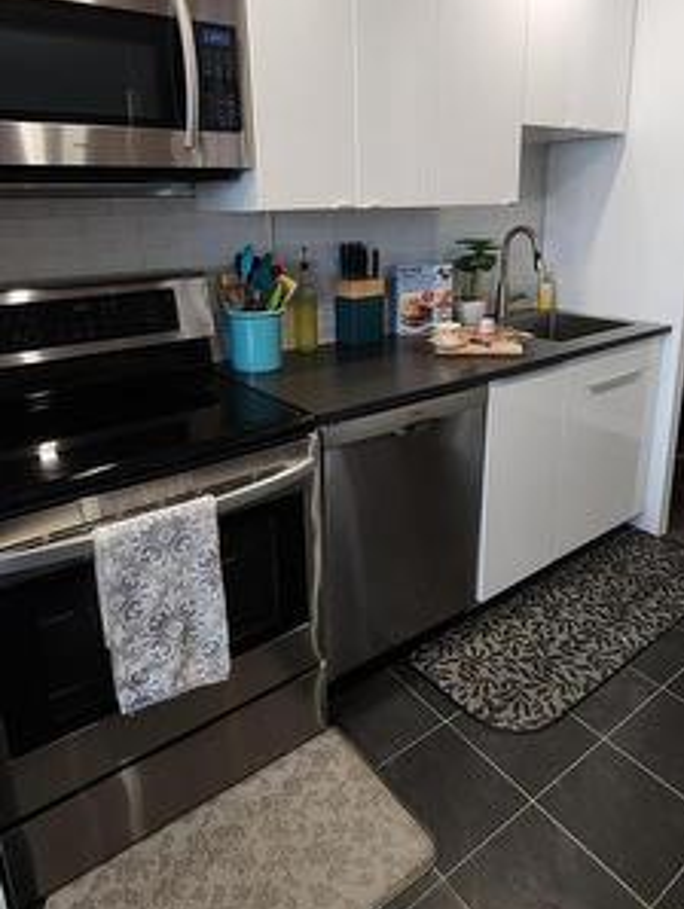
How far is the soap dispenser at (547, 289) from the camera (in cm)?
273.6
